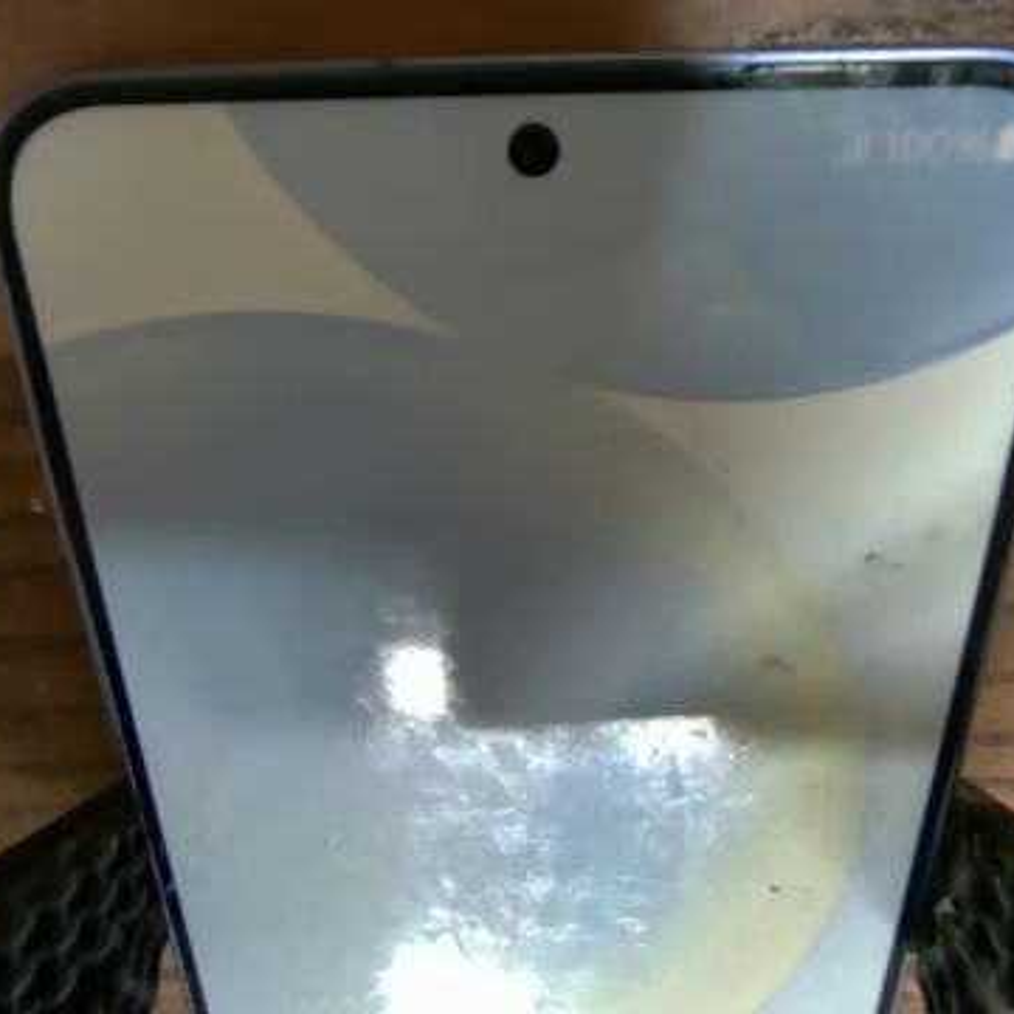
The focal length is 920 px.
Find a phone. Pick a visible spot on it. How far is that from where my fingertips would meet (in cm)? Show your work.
Where the fingertips would meet: at (497, 833), depth ≈ 9.5 cm
Phone: at (539, 350), depth ≈ 6.6 cm
Ahead = object depth − fingertip depth = 6.6 − 9.5 = -2.9 cm
Right of the fingertips ≈ 0.3 cm
Down from the fingertips ≈ -4.5 cm
Total distance = √(ahead² + right² + down²) = √((-2.9)² + 0.3² + (-4.5)²) = 5.4 cm
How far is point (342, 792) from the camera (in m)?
0.085
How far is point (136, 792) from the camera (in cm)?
8.7
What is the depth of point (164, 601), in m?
0.077
